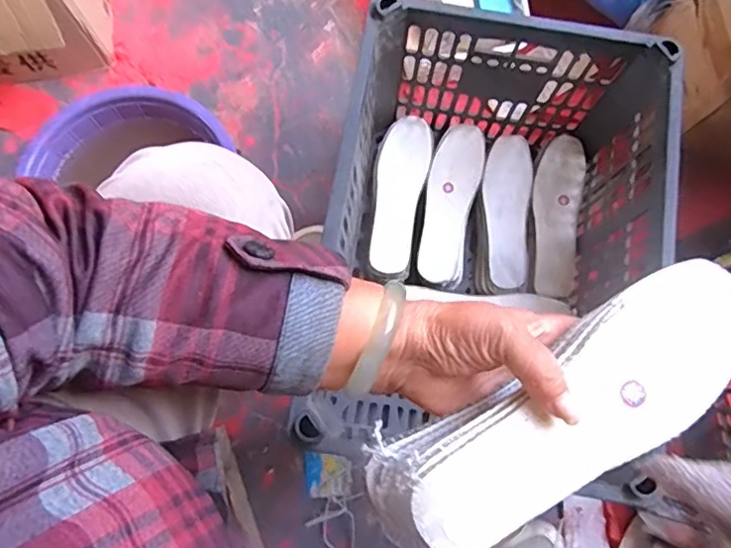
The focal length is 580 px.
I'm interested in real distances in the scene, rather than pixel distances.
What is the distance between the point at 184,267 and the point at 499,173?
617 millimetres

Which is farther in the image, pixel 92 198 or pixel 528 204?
pixel 528 204

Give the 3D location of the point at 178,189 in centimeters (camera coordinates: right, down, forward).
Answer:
(-11.7, -5.3, 36.2)

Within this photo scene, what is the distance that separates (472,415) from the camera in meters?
0.33

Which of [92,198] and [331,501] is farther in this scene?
[331,501]

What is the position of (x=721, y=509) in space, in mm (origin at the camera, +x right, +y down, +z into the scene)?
(166, 110, 269)

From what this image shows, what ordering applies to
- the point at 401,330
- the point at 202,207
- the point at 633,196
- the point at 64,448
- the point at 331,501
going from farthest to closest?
the point at 331,501 > the point at 633,196 > the point at 202,207 > the point at 401,330 > the point at 64,448

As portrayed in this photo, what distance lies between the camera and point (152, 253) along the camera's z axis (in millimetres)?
302

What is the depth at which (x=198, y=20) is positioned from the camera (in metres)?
0.96

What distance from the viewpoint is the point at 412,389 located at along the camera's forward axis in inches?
13.40

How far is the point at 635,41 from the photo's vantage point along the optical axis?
63.4cm

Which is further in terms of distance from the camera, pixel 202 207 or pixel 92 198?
pixel 202 207

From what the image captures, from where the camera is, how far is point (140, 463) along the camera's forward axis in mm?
282

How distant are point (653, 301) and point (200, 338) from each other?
259 mm

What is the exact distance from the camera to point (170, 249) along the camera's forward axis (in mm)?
305

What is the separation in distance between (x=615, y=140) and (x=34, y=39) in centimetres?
76.1

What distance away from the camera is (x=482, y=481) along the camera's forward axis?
12.35 inches

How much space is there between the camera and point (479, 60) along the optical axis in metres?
0.71

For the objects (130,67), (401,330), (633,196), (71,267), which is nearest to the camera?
(71,267)

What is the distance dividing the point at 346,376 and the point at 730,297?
9.18 inches

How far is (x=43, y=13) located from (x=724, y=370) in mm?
809

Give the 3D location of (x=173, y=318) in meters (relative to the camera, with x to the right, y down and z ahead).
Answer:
(-0.100, 0.023, 0.302)

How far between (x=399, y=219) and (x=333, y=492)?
15.03 inches
